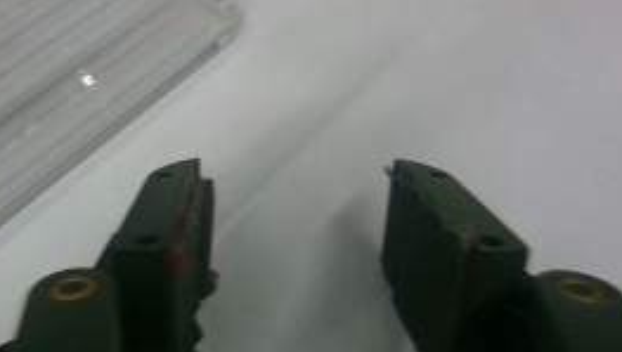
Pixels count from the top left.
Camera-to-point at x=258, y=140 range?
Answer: 12.9 cm
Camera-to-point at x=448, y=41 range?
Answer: 14.9 cm
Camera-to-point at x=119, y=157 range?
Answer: 12.3 cm
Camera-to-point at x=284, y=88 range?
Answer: 13.7 cm
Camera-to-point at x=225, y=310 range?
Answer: 10.6 cm
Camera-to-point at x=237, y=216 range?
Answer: 11.7 cm
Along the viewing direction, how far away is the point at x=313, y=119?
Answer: 13.3 cm
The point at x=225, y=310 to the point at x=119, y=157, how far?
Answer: 4.8 cm
